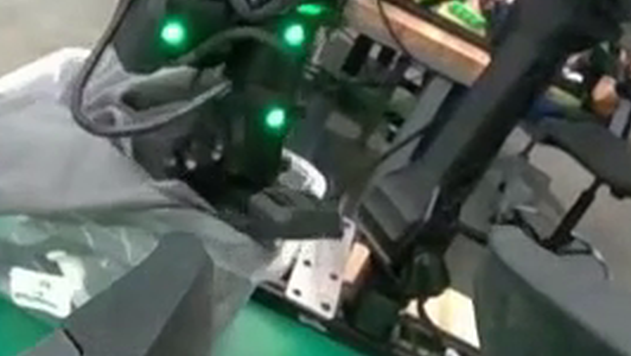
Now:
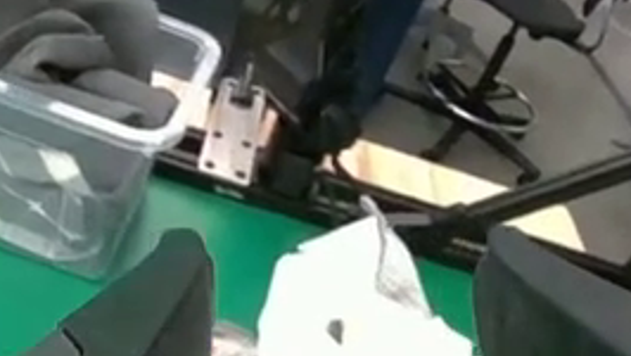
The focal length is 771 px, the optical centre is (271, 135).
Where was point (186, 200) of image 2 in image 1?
[269, 323]
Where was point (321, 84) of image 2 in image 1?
[422, 230]
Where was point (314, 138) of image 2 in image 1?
[404, 282]
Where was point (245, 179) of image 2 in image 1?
[329, 312]
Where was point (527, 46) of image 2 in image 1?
[608, 203]
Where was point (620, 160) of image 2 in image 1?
out of view
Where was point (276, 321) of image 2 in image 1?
out of view
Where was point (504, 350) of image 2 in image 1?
on the gripper
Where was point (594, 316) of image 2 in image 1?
on the gripper
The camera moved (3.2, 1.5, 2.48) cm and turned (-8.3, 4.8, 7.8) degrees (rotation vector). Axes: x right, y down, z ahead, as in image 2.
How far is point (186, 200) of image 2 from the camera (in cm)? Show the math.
Match in image 1: (269, 323)
Lens distortion: small
Corrected for the turn = (269, 323) rotated by (8.3, -4.8, -7.8) degrees = (223, 211)
Parallax in x = 223 - 186 = 37 px
Pixels from centre = 223 - 271 = -48 px
Depth = (focal length × move right - pixels from centre × move ahead) / parallax = (771 × 3.2 - (-48) × 2.48) / 37 = (2467.2 - (-119.04)) / 37 = 2586.24 / 37 = 69.9 cm
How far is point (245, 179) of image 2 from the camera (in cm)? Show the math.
Match in image 1: (329, 312)
Lens distortion: small
Corrected for the turn = (329, 312) rotated by (8.3, -4.8, -7.8) degrees = (279, 192)
Parallax in x = 279 - 245 = 34 px
Pixels from centre = 279 - 271 = 8 px
Depth = (focal length × move right - pixels from centre × move ahead) / parallax = (771 × 3.2 - 8 × 2.48) / 34 = (2467.2 - 19.84) / 34 = 2447.36 / 34 = 72.0 cm
